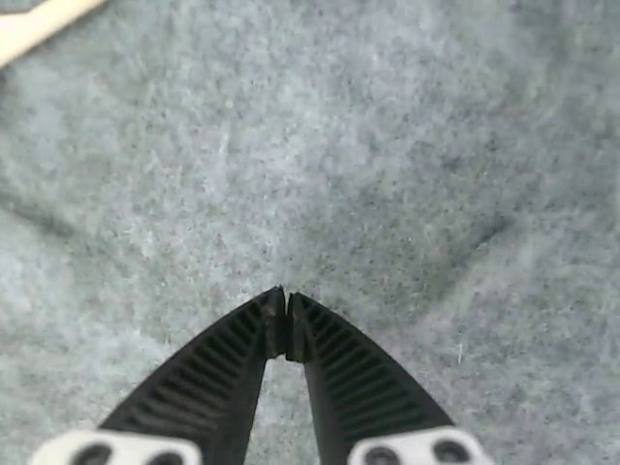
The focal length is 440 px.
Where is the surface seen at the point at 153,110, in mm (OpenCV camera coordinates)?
(-44, -33, 117)

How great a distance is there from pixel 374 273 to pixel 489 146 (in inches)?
1.88

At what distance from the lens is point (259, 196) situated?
0.405 ft

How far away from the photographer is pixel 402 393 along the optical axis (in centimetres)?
8.8

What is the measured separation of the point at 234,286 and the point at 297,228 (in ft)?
0.085

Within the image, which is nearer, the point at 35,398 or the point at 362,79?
the point at 362,79

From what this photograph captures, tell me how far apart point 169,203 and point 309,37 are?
0.059m

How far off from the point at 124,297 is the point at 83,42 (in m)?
0.071

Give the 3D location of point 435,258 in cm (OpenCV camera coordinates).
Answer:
(3.4, 0.7, 12.8)

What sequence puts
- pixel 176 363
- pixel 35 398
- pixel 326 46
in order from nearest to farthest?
pixel 176 363, pixel 326 46, pixel 35 398

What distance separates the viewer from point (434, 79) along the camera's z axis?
0.381 feet

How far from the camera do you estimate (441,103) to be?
118mm

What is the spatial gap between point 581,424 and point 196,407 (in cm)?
12.8

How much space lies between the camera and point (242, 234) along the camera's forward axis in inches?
4.97

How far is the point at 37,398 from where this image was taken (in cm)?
13.8

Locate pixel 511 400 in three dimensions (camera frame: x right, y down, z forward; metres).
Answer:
(0.061, 0.054, 0.140)

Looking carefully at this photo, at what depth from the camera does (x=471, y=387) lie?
13.9 cm

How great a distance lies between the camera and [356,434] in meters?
0.079

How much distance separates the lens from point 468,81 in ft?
0.382

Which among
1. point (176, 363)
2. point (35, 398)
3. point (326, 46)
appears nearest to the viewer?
point (176, 363)

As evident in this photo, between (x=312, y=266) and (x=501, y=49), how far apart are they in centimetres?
7.7

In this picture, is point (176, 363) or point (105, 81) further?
point (105, 81)

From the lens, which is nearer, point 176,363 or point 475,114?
point 176,363
